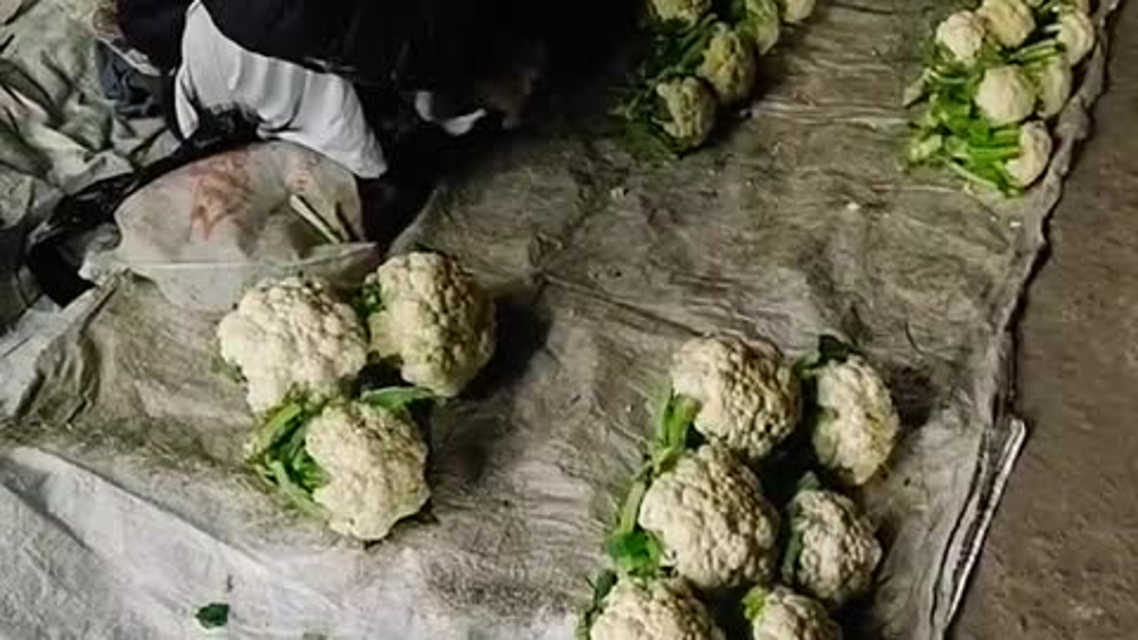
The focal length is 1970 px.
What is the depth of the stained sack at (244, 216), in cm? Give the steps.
Opposite edges: (113, 256), (361, 200)
Actual size ~ 25.4 cm
Size in the image = sqrt((361 - 113)**2 + (256 - 200)**2) = 254 px
Depth = focal length * actual size / size in the image = 1970 * 25.4 / 254 = 197.0 cm
